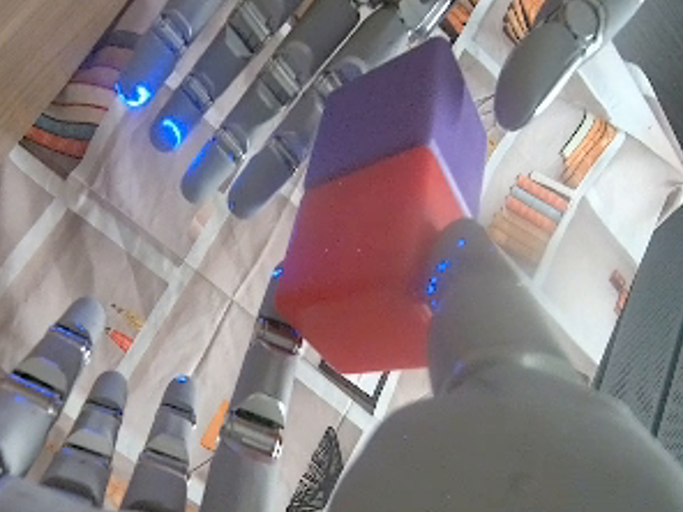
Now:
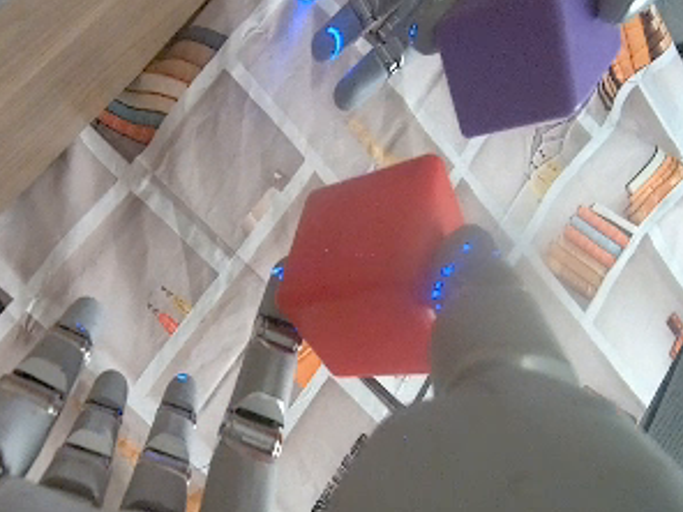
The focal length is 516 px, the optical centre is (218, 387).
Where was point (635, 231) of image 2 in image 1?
[573, 195]
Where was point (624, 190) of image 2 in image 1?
[558, 156]
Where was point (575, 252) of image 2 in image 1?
[518, 221]
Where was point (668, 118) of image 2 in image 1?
[593, 82]
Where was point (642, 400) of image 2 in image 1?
[593, 357]
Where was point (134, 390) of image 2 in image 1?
hidden
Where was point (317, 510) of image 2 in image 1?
[291, 509]
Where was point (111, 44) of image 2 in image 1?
[29, 61]
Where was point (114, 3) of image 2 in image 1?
[25, 19]
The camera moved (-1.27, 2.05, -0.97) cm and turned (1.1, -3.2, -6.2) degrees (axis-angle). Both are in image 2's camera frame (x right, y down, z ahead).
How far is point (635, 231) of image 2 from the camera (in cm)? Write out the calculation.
In image 1: (573, 195)
Lens distortion: small, but non-square pixels can throw off triangulation
Depth by eye ≈ 76.3 cm
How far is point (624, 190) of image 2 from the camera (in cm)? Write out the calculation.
In image 1: (558, 156)
Lens distortion: small, but non-square pixels can throw off triangulation
Depth by eye ≈ 75.9 cm
